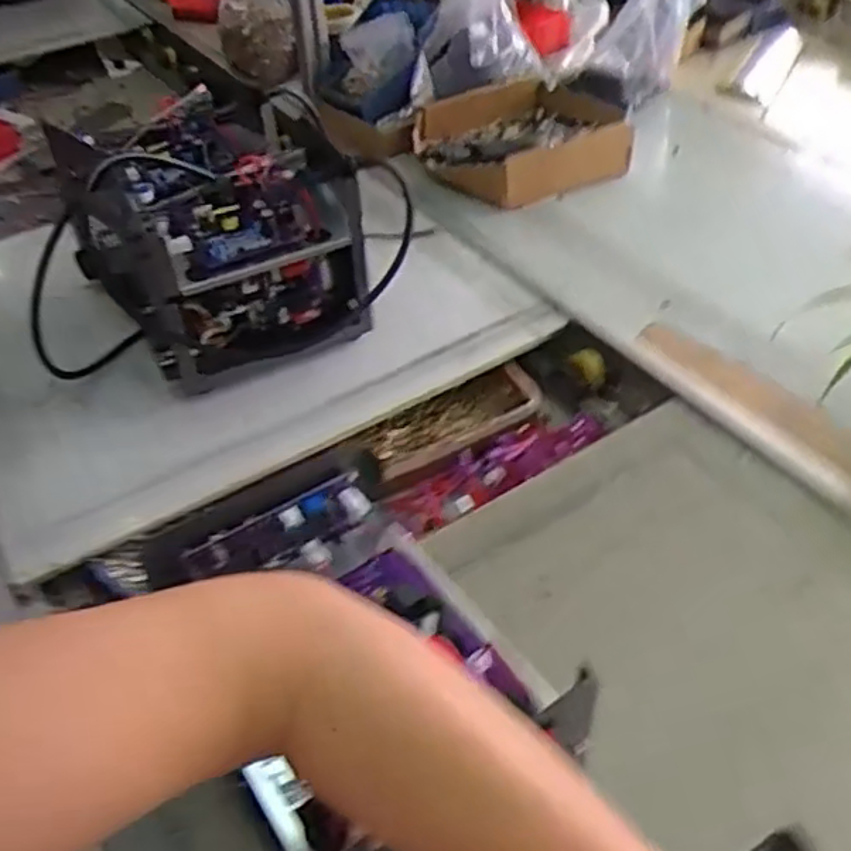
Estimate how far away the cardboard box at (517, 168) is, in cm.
118.2
